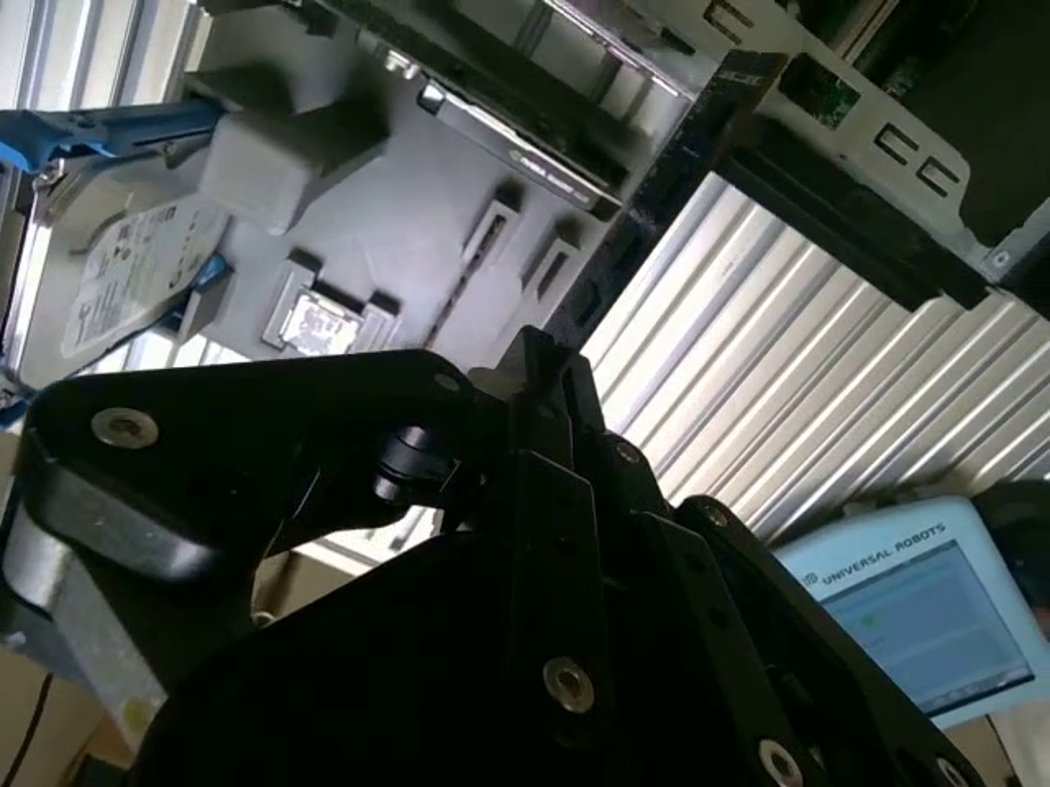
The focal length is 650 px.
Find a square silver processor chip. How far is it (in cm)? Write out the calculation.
Pixel: (319, 327)
Edges: (289, 313), (352, 344)
Apparent size = sqrt((352 - 289)**2 + (344 - 313)**2) = 70 px
Actual size ~ 3.7 cm
Depth = focal length * actual size / apparent size = 650 * 3.7 / 70 = 34.4 cm
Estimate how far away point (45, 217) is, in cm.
19.3
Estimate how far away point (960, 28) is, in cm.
28.6
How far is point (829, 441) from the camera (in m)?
0.407
